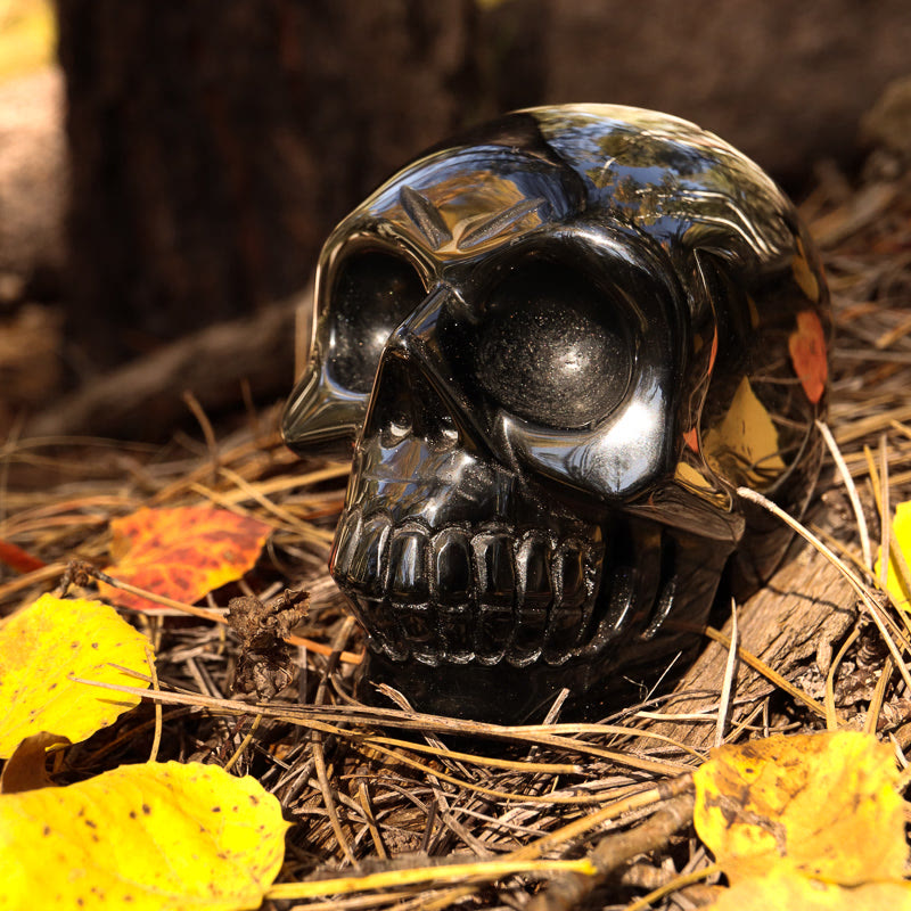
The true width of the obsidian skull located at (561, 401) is 4.1 inches.
